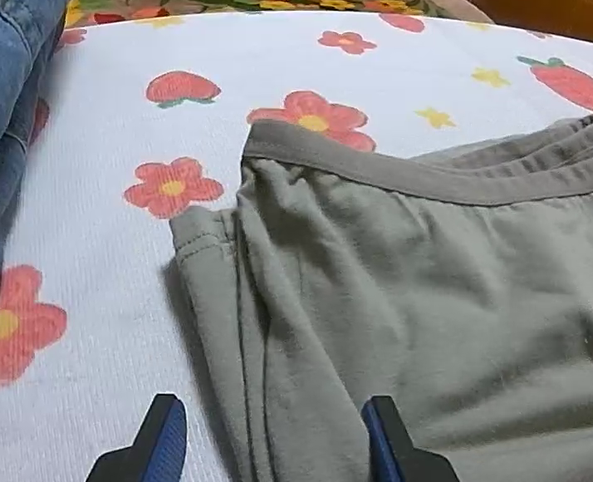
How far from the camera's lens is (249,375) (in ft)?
0.392

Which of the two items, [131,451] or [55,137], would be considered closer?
[131,451]

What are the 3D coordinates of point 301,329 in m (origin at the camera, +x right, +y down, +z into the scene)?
(0.001, 0.021, 0.122)

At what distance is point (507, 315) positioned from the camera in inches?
5.44

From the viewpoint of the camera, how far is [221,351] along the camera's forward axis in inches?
4.89

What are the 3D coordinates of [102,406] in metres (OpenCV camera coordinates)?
(-0.050, 0.042, 0.120)

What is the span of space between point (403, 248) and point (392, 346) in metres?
0.032

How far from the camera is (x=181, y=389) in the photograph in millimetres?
127

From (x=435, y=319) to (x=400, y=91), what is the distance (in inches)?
6.11

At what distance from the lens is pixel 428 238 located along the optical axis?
0.153 metres

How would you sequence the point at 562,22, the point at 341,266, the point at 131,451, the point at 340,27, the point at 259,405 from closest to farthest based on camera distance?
the point at 131,451, the point at 259,405, the point at 341,266, the point at 340,27, the point at 562,22

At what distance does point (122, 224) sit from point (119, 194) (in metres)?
0.015

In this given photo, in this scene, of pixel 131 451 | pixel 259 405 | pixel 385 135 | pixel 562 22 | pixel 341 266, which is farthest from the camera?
pixel 562 22

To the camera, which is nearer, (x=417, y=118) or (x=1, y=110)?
(x=1, y=110)

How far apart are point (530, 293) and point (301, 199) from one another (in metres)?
0.075

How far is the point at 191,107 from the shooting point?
22.0 cm

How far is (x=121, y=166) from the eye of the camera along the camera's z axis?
186 millimetres

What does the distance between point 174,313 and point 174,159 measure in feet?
0.240

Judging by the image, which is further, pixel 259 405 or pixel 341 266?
pixel 341 266

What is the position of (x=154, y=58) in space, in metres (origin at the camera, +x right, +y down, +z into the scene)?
(-0.073, -0.097, 0.250)

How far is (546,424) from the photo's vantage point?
4.70 inches

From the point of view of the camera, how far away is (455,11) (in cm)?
125.1

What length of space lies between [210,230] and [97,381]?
0.053 metres
